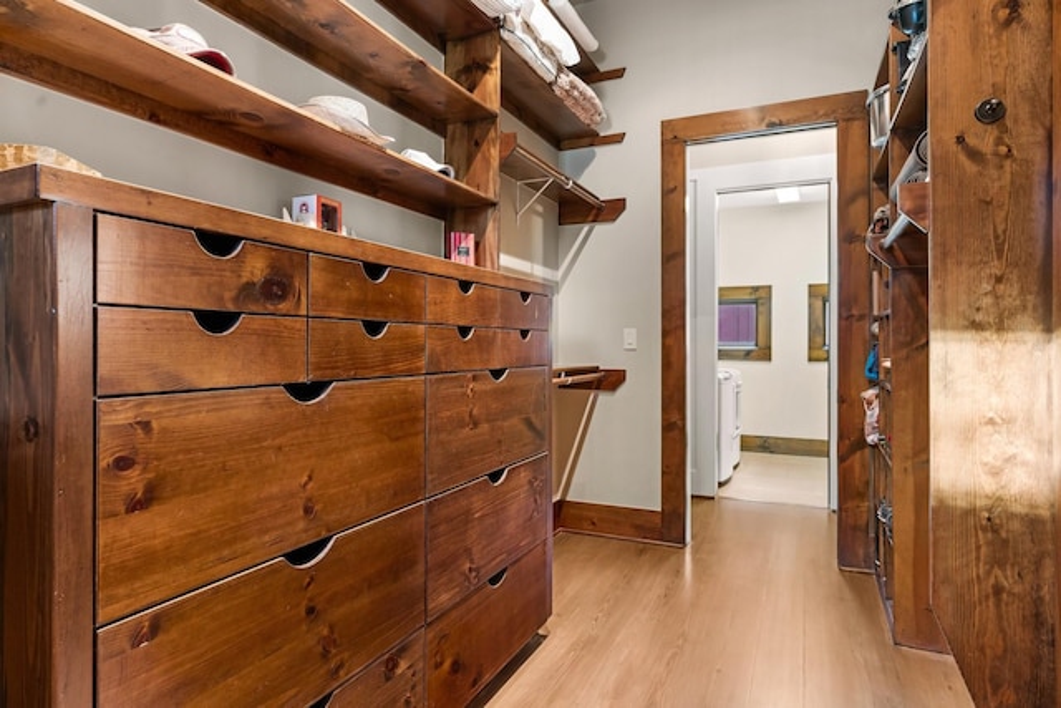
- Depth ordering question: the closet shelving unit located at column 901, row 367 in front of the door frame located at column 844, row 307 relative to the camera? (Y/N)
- Y.
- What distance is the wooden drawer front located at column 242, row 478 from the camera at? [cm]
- The wooden drawer front located at column 242, row 478 sits about 145.3 cm away.
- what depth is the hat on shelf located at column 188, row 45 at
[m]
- Approximately 1.662 m.
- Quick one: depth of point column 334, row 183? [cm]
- Depth: 229.5 cm.
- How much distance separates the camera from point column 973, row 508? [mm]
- Estimated at 1704 mm.
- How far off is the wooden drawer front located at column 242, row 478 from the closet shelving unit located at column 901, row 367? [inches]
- Estimated: 87.2 in.
